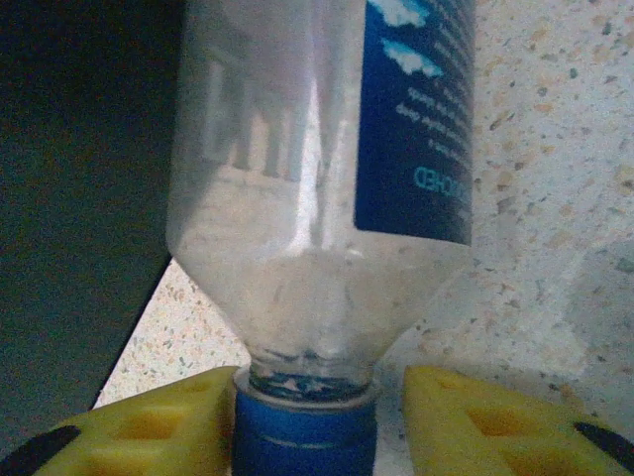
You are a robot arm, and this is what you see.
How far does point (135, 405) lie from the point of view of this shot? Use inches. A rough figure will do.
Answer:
3 in
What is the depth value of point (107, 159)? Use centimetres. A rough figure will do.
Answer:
13 cm
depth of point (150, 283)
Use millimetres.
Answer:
171 mm
